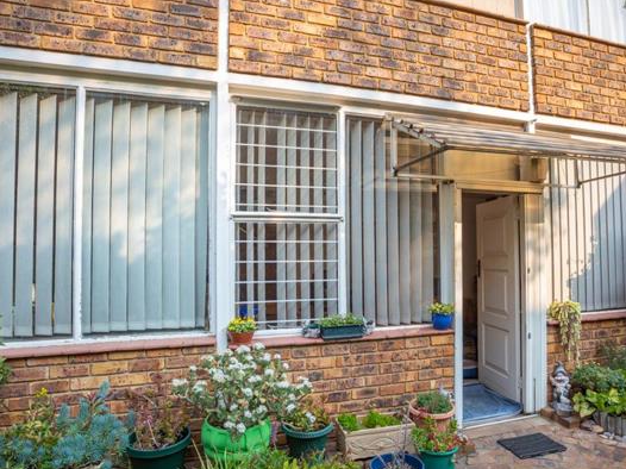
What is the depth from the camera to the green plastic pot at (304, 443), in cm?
333.9
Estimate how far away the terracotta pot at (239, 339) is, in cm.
359.2
